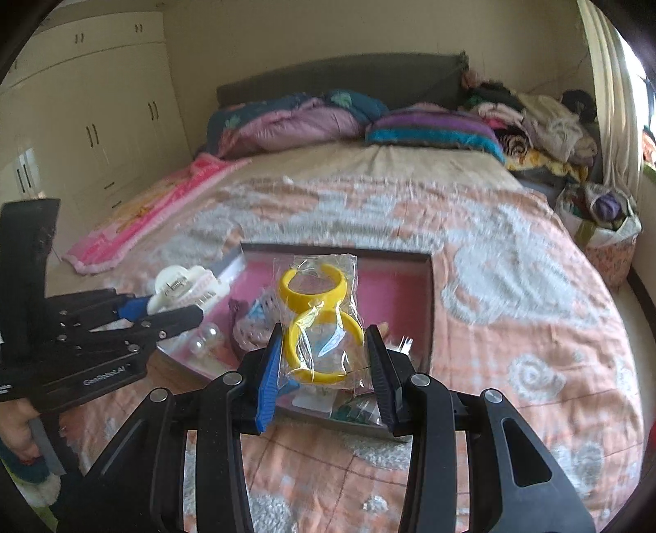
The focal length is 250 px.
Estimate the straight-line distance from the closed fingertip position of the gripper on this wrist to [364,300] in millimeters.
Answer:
182

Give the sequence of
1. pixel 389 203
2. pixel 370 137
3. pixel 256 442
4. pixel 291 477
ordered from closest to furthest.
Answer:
pixel 291 477 < pixel 256 442 < pixel 389 203 < pixel 370 137

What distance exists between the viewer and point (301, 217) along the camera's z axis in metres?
0.515

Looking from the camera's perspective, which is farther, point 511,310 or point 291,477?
point 511,310

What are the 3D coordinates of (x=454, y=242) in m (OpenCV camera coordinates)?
(0.214, -0.043, 0.382)

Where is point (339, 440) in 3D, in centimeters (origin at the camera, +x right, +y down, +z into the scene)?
(1.1, 14.7, 17.8)

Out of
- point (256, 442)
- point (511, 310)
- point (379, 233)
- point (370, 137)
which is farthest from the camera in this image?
point (370, 137)

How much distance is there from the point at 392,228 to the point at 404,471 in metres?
0.379

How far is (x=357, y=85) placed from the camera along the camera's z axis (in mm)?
1527

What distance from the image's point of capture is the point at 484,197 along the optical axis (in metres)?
0.496

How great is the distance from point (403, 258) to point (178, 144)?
3030 millimetres

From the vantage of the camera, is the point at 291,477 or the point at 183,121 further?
the point at 183,121

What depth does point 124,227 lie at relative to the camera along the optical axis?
71.3 cm

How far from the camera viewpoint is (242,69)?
5.725 feet

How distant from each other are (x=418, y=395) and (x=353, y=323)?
0.189 ft

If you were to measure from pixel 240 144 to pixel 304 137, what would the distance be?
0.353 m

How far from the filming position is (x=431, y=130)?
885 mm

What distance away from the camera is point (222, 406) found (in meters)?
0.061

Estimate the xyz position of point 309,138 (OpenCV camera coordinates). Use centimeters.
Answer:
(-8.9, -65.9, 115.3)

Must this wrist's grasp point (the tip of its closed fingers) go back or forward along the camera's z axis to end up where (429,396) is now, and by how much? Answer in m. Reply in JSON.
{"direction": "back", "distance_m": 0.064}

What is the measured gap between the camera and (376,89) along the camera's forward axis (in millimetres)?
1495

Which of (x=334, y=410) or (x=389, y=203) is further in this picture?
(x=389, y=203)

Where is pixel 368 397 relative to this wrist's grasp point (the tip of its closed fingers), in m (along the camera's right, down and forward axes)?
(0.032, 0.069, 0.055)

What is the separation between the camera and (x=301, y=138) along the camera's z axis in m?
1.153

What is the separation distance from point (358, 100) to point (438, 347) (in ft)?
4.041

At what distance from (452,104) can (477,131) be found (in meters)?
0.843

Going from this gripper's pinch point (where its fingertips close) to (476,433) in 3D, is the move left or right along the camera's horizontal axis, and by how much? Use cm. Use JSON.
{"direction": "right", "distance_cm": 4.4}
